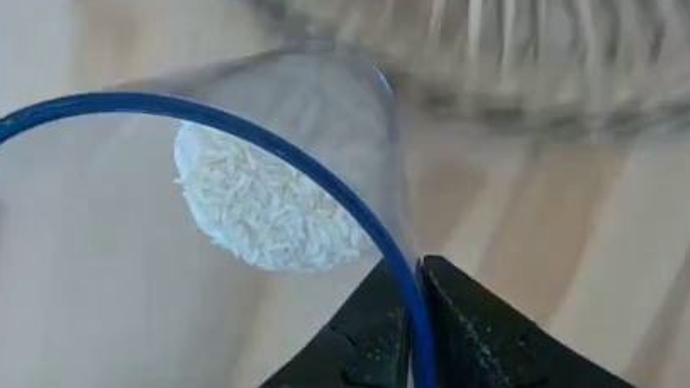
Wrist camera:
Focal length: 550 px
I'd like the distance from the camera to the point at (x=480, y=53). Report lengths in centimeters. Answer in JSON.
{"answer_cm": 23.2}

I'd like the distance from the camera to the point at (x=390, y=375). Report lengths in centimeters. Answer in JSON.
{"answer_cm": 6.2}

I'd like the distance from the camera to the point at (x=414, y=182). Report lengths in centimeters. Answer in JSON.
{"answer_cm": 25.5}

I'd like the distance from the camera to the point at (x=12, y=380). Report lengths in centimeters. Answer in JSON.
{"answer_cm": 31.9}

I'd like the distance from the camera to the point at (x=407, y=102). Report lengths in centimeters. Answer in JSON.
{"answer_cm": 24.2}

